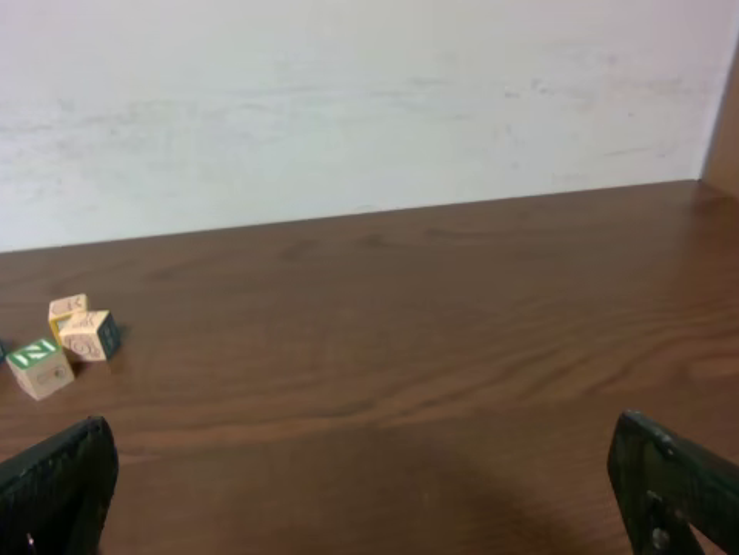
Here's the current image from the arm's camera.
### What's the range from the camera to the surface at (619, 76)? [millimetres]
About 600mm.

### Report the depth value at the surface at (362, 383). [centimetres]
The depth is 36.2cm.

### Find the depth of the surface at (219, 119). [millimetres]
Close to 546mm.

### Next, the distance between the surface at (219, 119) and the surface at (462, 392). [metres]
Looks like 0.395m.

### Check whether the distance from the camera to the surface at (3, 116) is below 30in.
Yes.

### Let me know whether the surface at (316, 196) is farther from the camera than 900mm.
No.

